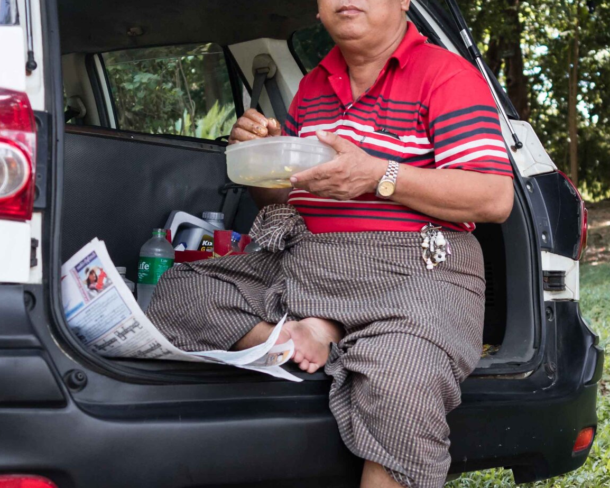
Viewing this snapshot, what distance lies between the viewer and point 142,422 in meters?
2.16

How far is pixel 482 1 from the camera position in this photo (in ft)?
50.4

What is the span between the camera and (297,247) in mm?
2752

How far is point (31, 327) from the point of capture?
6.93 feet

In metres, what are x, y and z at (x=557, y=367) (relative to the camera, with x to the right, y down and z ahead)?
(0.63, 0.31, 2.84)

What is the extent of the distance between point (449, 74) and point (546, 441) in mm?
900

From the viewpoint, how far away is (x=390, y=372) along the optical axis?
239 centimetres

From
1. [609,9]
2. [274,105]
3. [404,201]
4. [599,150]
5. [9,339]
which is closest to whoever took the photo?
[9,339]

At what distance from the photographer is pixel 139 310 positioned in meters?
2.26

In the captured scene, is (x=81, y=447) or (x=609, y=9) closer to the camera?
(x=81, y=447)

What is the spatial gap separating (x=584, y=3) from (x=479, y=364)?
16031 mm

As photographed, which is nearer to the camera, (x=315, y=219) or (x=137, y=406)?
(x=137, y=406)

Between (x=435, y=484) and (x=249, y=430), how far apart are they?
42 cm

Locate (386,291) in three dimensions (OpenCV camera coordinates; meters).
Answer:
(0.18, 0.11, 2.61)

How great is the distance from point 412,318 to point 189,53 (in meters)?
1.84

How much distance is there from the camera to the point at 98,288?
2345 mm

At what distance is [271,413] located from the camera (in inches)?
91.5

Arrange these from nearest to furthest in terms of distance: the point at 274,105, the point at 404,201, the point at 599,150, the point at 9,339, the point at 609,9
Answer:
the point at 9,339, the point at 404,201, the point at 274,105, the point at 609,9, the point at 599,150

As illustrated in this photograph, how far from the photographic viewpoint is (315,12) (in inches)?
143

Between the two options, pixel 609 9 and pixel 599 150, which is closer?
pixel 609 9

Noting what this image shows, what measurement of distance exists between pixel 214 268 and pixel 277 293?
8.2 inches

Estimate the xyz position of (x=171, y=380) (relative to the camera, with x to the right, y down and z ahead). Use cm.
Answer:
(-26, 27, 227)

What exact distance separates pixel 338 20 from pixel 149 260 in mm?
855
